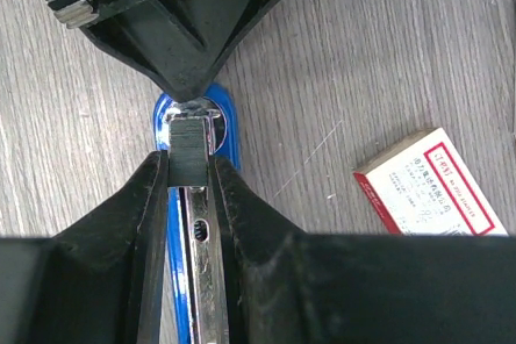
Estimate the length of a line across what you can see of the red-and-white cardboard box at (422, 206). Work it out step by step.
Real span ≈ 4.0 cm
Edges: (387, 228), (472, 176)
Span in pixels = sqrt((472 - 387)^2 + (228 - 176)^2) = 100 px
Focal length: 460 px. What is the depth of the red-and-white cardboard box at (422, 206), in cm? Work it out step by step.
Distance from the camera = focal length * real span / span in pixels = 460 * 4.0 / 100 = 18.4 cm
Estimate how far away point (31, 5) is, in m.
0.209
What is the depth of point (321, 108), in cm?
20.5
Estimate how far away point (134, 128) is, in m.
0.210
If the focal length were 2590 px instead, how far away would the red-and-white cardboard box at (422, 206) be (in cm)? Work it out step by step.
Distance from the camera = focal length * real span / span in pixels = 2590 * 4.0 / 100 = 103.6 cm
